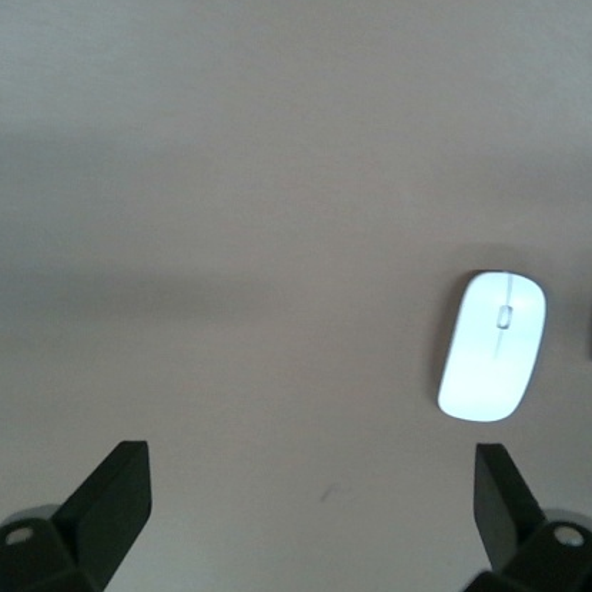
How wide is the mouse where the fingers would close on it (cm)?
5.7 centimeters
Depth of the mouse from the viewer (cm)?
36.4 centimeters
